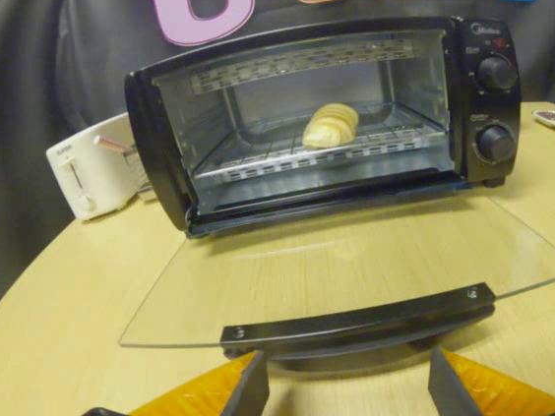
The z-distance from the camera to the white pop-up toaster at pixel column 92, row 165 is 18.4 inches.
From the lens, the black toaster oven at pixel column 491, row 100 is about 8.5 inches away.
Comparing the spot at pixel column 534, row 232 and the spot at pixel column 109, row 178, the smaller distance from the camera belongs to the spot at pixel column 534, row 232.
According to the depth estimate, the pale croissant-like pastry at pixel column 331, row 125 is 10.4 inches from the camera.
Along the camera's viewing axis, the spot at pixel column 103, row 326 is 10.1 inches out.
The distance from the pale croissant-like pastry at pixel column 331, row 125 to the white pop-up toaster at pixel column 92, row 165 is 16.1 inches.
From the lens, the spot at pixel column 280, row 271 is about 10.4 inches away.
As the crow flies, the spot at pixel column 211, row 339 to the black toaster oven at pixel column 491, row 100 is 12.3 inches.
